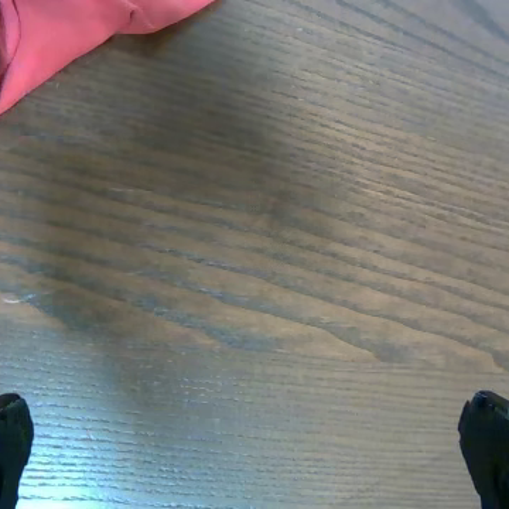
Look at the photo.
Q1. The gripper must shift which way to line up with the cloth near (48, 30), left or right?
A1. left

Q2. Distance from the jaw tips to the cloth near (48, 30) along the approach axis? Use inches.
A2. 6.5 in

